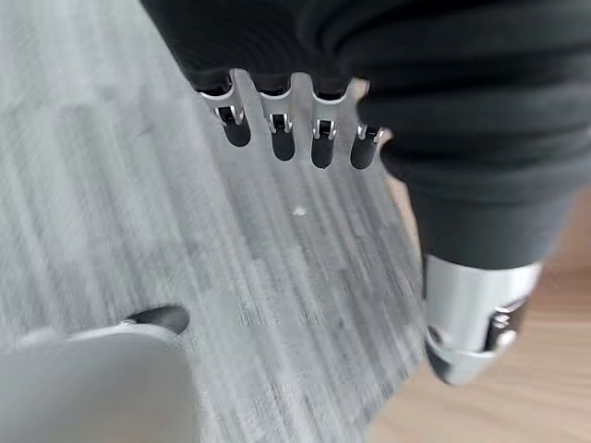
| point (452,232) range from camera | 6 centimeters. |
| point (325,311) rearward offset from point (242,429) | 13 centimeters. |
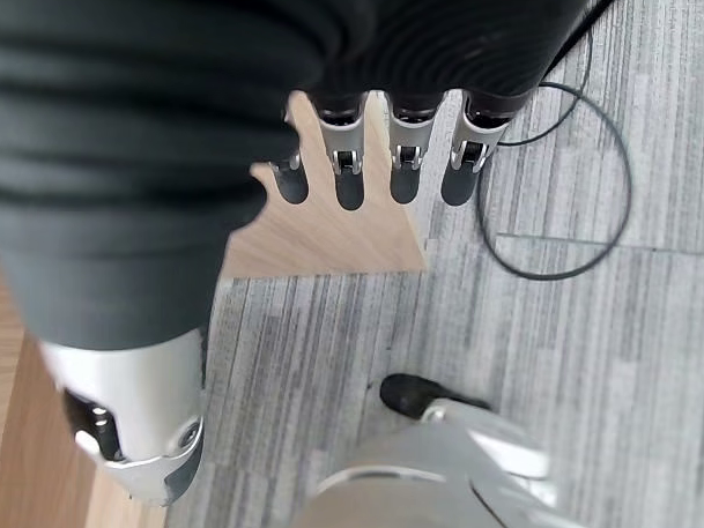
| point (541,132) range from camera | 64 centimeters. |
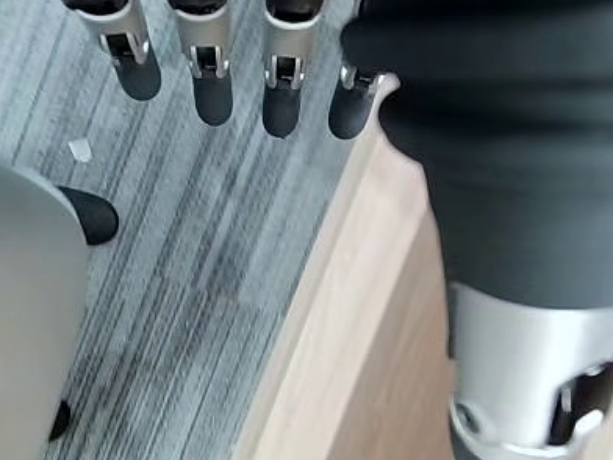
| point (85,115) range from camera | 56 centimeters. |
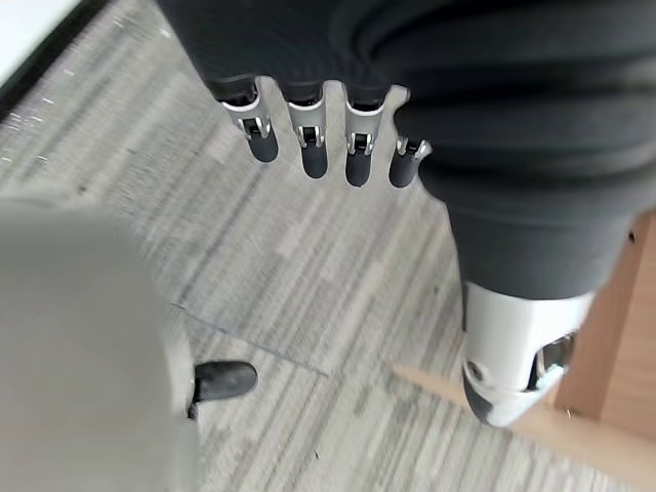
| point (122,197) range from camera | 52 centimeters. |
